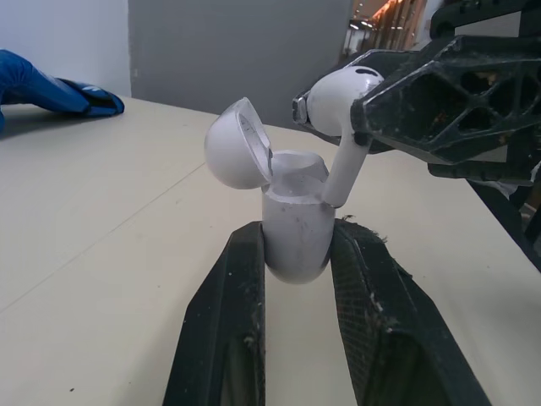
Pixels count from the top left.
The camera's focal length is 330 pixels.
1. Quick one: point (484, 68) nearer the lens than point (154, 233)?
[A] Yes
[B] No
A
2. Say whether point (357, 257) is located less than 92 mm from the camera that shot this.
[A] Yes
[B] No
A
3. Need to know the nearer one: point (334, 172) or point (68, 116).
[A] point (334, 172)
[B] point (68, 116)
A
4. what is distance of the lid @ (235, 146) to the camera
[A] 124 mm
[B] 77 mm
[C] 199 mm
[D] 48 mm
B
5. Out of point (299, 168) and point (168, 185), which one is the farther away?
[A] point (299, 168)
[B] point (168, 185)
B
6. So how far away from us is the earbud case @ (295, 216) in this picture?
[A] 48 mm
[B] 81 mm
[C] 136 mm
B
